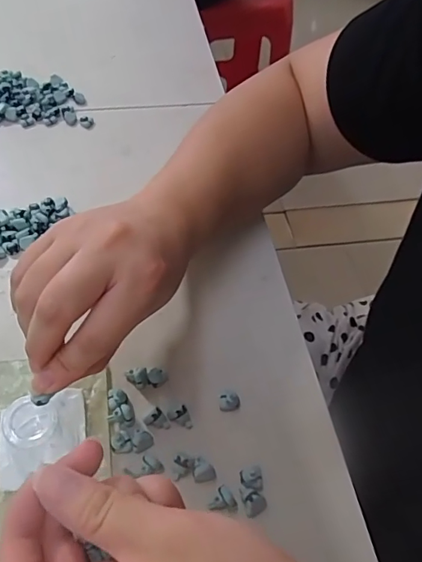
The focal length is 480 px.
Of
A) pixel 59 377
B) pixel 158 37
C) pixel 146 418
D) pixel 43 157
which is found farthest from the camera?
pixel 158 37

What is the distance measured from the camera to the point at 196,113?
18.51 inches

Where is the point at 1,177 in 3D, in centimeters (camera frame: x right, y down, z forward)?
(-18.1, -8.8, 39.0)

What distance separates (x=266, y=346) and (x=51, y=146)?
0.27 metres

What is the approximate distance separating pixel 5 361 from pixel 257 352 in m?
0.16

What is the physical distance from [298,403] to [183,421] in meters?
0.07

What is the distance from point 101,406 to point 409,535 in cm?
27.4

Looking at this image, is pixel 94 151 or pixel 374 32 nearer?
pixel 374 32

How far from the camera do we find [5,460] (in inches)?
9.56

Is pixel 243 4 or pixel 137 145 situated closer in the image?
pixel 137 145

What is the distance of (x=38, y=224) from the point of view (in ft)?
1.15

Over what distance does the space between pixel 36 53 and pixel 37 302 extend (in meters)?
0.41

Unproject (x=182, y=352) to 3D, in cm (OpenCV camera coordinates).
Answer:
(-2.0, 4.6, 30.1)

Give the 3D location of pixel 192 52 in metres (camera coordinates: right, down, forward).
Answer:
(-0.026, -0.259, 0.551)

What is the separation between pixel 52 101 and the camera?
453 millimetres

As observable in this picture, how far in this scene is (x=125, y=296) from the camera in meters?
0.21

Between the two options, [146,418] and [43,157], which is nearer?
[146,418]

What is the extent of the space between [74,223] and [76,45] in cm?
38.8

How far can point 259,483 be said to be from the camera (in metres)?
0.26

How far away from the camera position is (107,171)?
0.42 metres

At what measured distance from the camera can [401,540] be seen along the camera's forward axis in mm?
385

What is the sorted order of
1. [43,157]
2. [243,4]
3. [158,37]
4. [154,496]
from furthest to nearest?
[243,4] → [158,37] → [43,157] → [154,496]

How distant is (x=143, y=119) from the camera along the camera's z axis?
458mm
